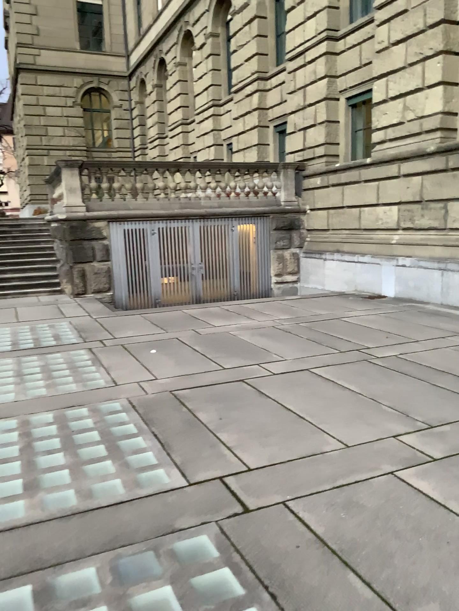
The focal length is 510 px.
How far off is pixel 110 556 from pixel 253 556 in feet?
2.17

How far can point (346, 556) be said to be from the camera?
2.29m

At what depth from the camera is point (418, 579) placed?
213cm

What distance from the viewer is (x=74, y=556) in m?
2.34

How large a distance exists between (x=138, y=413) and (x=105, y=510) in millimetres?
1393

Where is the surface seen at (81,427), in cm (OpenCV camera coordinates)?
(-111, 97, 382)

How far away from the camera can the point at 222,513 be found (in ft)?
8.75

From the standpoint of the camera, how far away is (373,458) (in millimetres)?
3205

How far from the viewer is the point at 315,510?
2.66 metres

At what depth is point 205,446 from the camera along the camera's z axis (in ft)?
11.4

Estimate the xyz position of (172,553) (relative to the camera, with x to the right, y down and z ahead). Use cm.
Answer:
(-26, 118, 235)

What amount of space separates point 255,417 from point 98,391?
5.07 feet

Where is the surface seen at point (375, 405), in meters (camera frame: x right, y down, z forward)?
(1.19, 0.87, 4.10)

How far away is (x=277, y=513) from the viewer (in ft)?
8.68

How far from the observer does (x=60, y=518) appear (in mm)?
2652

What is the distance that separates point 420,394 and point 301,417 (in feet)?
3.79
